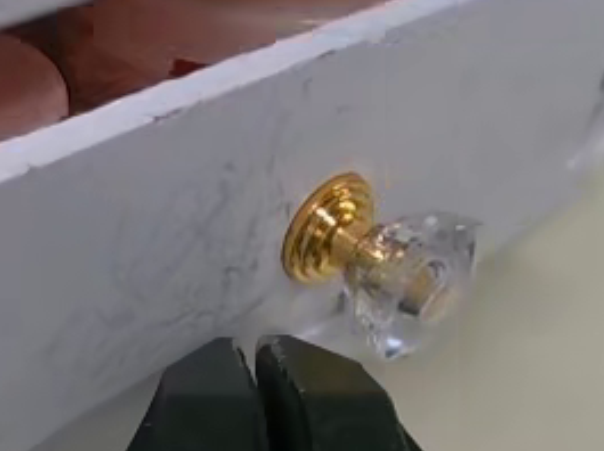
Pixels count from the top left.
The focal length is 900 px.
[INFO] depth at the spot at pixel (331, 447) (mm): 69
[INFO] camera-to-spot at pixel (327, 160) distance (mm): 94
[INFO] depth at the gold-and-crystal knob at pixel (372, 256) (mm): 98
[INFO] the spot at pixel (374, 128) observed depth (mm): 98
[INFO] the spot at pixel (238, 265) depth from viewpoint (mm): 93
[INFO] depth at the spot at pixel (372, 112) (mm): 96
[INFO] Euclidean the gold-and-crystal knob at pixel (372, 256)–the spot at pixel (238, 265) (mm): 15
[INFO] 3D dist the spot at pixel (256, 290) to the spot at pixel (374, 128) (mm): 21
